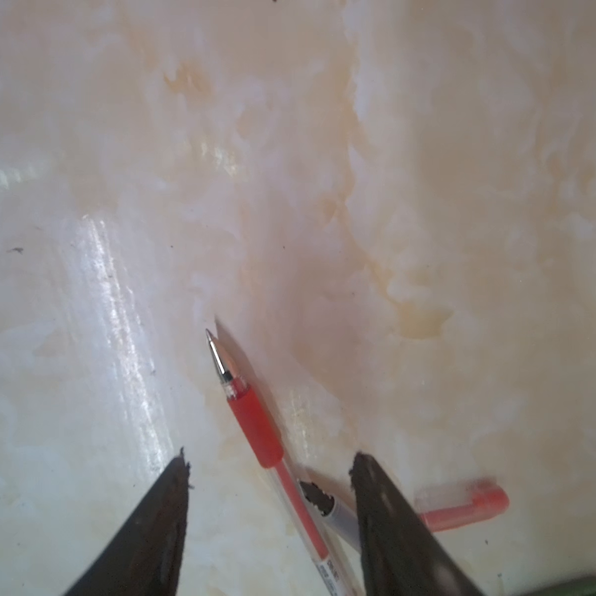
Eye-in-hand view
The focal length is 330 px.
Tell me the gap between the fingertips and the uncapped red pen at (256,422). Report lengths in centimeters.
Answer:
3.3 centimetres
Relative to the gripper, is the red cap at (470,502) on the left?
Answer:
no
Determine the axial distance between the fingertips and the red cap at (470,502). Report lengths in centimeters.
Answer:
2.6 centimetres
For the red cap at (470,502), give the up-or-down offset from the gripper's boresight in the wrist image. Report lengths in centimeters.
Answer:
5.6 centimetres down
